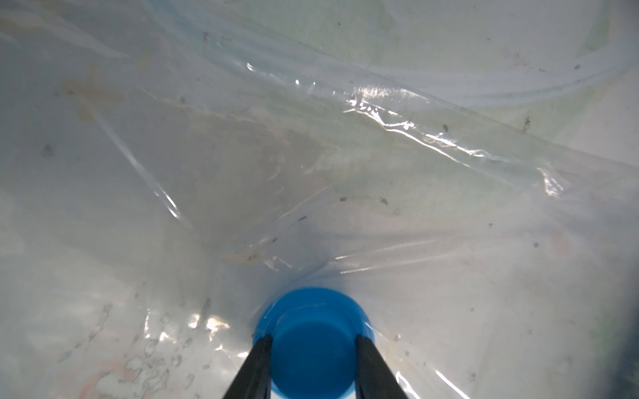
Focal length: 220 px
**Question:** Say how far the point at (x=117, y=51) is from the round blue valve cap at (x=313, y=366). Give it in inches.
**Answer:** 5.8

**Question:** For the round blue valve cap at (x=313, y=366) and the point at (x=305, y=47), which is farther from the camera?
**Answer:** point at (x=305, y=47)

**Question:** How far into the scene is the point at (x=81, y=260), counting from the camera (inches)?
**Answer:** 4.0

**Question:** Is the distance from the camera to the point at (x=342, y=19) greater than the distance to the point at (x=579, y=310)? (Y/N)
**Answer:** N

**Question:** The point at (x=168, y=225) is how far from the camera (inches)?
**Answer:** 4.1

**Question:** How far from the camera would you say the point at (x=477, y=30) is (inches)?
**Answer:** 4.4

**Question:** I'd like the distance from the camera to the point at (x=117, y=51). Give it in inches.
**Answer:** 3.8

